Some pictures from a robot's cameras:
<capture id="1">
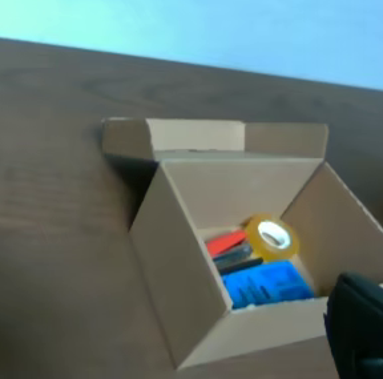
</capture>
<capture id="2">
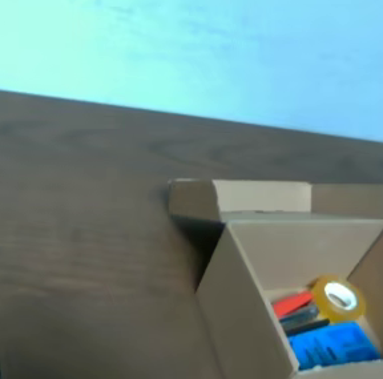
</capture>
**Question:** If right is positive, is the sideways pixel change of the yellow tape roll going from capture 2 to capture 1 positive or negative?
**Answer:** negative

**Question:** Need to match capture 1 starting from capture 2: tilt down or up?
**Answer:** down

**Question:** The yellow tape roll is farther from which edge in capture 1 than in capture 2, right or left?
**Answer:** right

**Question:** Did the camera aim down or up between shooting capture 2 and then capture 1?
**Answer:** down

